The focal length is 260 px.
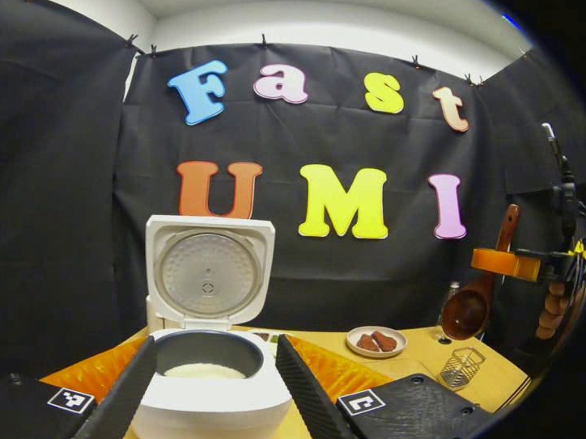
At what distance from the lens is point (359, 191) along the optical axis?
0.974m

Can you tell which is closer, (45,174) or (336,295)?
(45,174)

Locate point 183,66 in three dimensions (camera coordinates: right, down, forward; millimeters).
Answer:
(-446, -813, 912)

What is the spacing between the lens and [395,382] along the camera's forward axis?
2.99 inches

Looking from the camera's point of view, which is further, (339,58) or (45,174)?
(339,58)

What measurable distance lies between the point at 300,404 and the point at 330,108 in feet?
3.584

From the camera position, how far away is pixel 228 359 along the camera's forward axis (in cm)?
41.6

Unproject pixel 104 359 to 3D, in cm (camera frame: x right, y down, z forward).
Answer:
(-8.6, 7.9, 8.2)

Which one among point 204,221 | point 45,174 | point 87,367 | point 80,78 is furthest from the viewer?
point 80,78

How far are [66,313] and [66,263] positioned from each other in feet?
0.679

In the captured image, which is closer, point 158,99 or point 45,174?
point 45,174

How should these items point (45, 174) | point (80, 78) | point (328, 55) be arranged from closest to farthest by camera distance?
point (45, 174) < point (80, 78) < point (328, 55)

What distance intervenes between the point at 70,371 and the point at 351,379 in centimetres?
12.6

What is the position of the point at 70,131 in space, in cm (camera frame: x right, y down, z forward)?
(-73.6, -36.8, 58.9)

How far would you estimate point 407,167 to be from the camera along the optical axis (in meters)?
0.985

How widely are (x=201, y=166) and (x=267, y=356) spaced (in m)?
0.797

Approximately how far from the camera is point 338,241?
0.951m

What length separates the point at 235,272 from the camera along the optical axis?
1.460 ft

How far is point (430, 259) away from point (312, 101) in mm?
865

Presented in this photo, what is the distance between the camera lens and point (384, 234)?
96.0 centimetres

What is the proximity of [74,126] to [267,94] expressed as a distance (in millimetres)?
769

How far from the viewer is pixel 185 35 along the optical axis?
3.146ft

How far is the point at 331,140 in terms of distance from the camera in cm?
97.8
